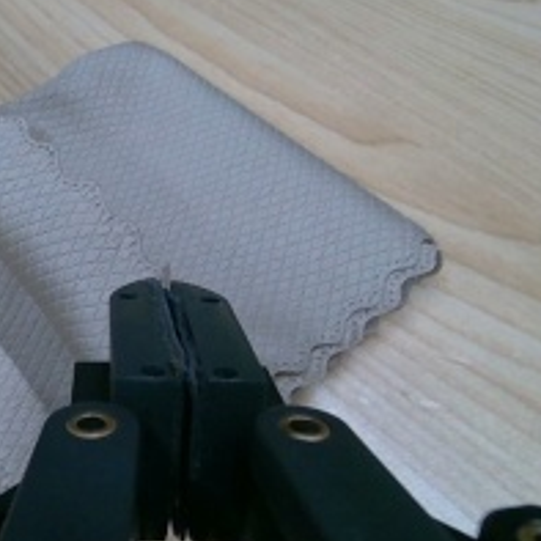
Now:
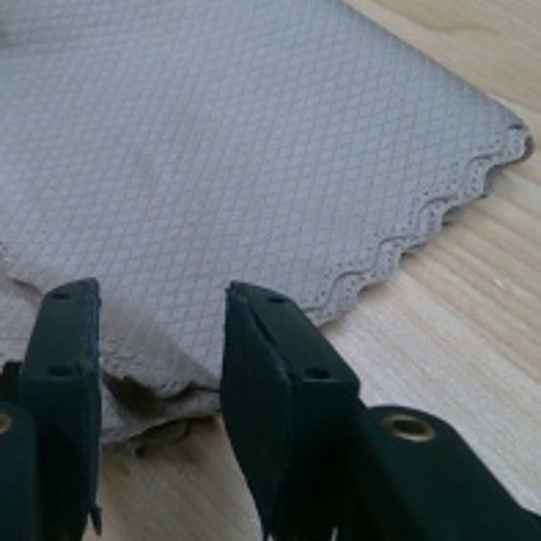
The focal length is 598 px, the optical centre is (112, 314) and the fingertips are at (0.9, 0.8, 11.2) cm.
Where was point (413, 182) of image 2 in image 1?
[339, 293]
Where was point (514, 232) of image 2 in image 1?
[425, 342]
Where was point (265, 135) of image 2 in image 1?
[207, 248]
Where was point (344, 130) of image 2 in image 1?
[278, 244]
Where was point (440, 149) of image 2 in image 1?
[362, 262]
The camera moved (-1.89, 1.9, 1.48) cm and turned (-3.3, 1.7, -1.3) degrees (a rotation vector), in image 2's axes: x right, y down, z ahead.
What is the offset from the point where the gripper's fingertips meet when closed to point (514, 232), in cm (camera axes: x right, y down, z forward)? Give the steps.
Same point in image 1: (425, 342)
Lens distortion: small
With the camera's turn undone = (425, 342) rotated by (3.3, -1.7, 1.3) degrees = (402, 314)
Shift in x = 402 - 514 = -112 px
Pixels from centre = 402 - 112 = 290 px
Depth = (focal length * move right - pixels from centre * move ahead) / shift = (598 * (-1.89) - 290 * 1.48) / (-112) = (-1130.22 - 429.2) / (-112) = -1559.42 / (-112) = 13.9 cm
Right of the camera = (x - centre x) * depth / focal length = (514 - 112) * 13.9 / 598 = 9.3 cm
Down from the camera = (y - centre y) * depth / focal length = (232 - 314) * 13.9 / 598 = -1.9 cm
Offset = (right, down, depth) - fingertips = (9.3, -1.9, 13.9) - (0.9, 0.8, 11.2) = (8.4, -2.7, 2.7) cm
Would closing now pinch that exact spot? no
